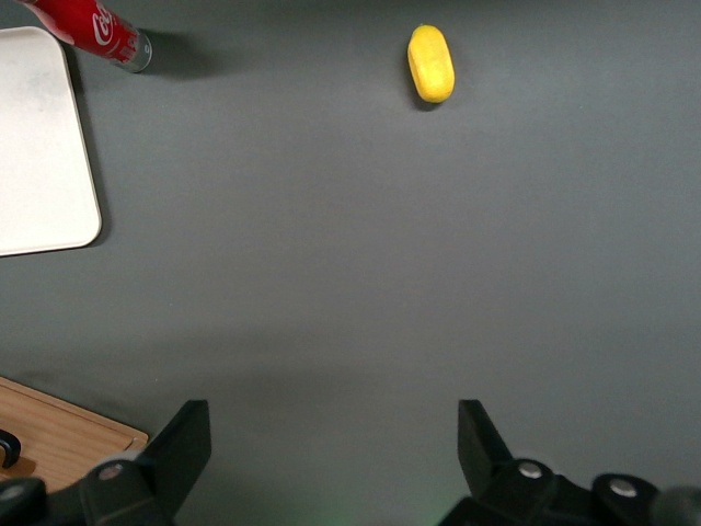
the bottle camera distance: 39.7 centimeters
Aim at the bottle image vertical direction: Up
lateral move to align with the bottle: 25.1 centimeters left
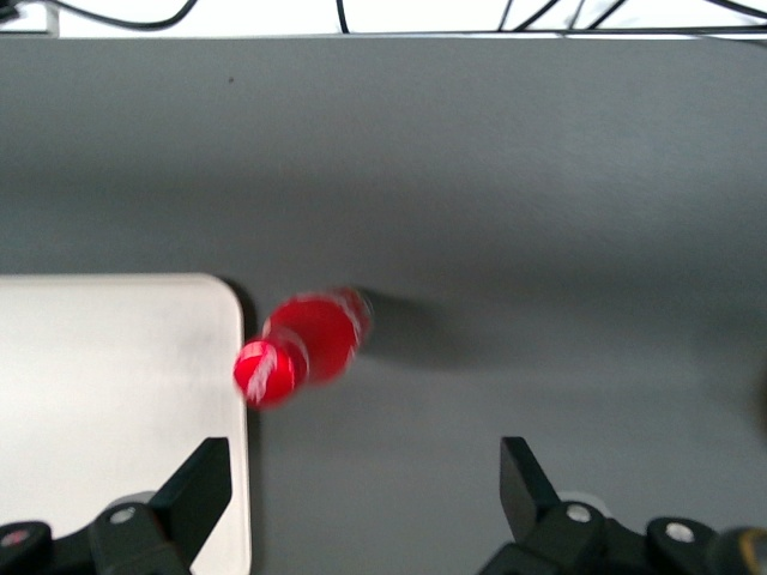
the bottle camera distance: 22.6 centimeters
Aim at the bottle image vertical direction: Up
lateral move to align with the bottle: 2.9 centimeters left
